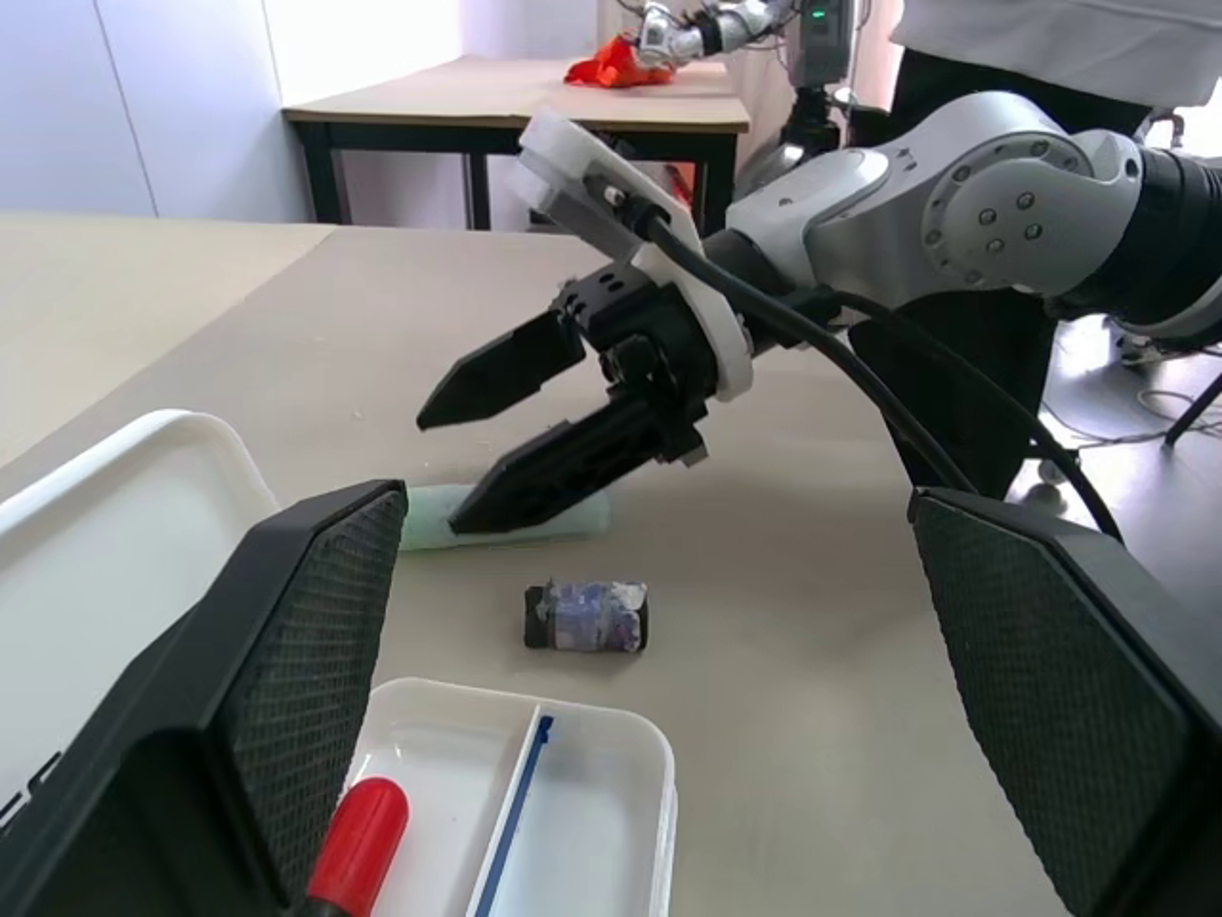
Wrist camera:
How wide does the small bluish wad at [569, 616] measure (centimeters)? Something like 2.3 centimeters.
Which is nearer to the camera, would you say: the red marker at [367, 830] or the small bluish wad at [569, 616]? the red marker
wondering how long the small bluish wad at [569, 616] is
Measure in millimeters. Estimated 40 millimeters.
